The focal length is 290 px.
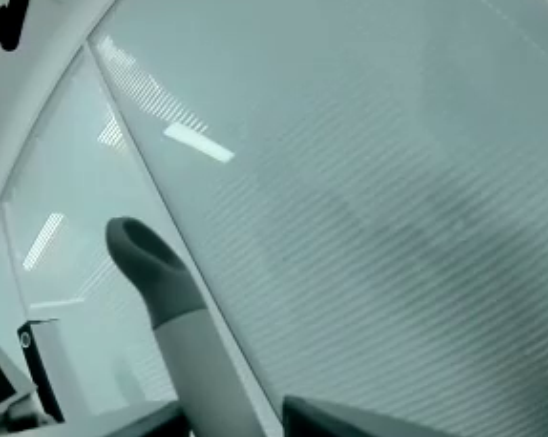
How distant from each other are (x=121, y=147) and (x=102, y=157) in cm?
11.6

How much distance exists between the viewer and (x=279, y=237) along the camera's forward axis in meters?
0.68

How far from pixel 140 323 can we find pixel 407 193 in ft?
2.79

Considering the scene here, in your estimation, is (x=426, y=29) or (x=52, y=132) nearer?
(x=426, y=29)

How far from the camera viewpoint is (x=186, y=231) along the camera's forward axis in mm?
782

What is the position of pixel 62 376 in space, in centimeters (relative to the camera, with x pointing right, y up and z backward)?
(-62.0, -45.2, -63.3)

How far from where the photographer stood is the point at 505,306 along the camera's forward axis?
0.48 meters

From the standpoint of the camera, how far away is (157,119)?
0.87 metres

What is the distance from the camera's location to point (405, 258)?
57.0cm

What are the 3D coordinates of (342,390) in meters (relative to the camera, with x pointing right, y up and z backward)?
(0.164, -0.382, -0.579)

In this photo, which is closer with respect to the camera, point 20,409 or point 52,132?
point 20,409

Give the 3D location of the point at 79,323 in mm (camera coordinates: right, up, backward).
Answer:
(-797, -415, -975)

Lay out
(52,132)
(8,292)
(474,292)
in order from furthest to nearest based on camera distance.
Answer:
(8,292) → (52,132) → (474,292)

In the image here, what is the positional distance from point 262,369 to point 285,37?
33.80 inches

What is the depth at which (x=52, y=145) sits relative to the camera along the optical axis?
3.774 ft

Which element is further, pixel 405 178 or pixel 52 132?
pixel 52 132

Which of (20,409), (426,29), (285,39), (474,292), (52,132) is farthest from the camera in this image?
(52,132)

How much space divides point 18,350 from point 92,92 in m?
1.55

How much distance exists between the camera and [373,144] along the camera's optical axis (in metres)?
0.62

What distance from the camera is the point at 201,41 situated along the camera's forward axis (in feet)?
2.73

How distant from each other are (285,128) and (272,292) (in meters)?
0.40

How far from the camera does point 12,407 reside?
0.471 ft

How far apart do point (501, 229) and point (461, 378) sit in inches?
12.18
